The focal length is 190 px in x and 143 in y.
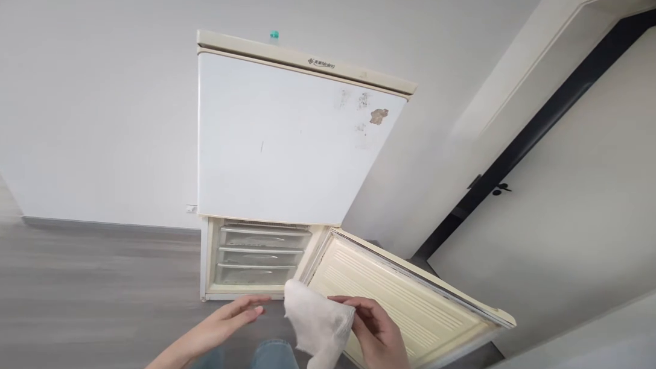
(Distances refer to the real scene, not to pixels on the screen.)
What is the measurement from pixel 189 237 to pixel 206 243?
26.66 inches

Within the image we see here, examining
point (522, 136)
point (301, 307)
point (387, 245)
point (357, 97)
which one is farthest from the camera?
point (387, 245)

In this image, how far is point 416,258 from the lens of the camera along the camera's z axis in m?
1.946

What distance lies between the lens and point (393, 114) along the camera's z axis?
54.2 centimetres

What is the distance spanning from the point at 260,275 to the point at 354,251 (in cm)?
60.7

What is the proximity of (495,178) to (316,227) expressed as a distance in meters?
1.440

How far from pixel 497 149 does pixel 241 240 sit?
5.481ft

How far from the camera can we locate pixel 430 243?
1.825m

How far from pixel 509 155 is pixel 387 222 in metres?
0.949

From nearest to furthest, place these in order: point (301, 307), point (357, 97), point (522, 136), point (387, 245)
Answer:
point (301, 307), point (357, 97), point (522, 136), point (387, 245)

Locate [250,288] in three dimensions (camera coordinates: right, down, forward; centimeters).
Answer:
(-41.7, 74.5, 92.7)

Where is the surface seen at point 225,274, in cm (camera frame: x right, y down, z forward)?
(-52.8, 61.7, 86.5)

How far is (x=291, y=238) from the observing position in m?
0.828

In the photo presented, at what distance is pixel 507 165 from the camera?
1.518 m

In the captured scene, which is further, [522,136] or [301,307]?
[522,136]

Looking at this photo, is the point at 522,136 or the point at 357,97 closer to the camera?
the point at 357,97

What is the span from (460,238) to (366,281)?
1.416 m

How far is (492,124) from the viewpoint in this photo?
1.292 meters

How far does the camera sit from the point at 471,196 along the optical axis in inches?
63.51

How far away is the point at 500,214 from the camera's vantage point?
4.931ft

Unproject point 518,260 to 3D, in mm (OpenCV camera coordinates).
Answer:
(1115, 609, 1341)

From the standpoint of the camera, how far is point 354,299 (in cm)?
27.7
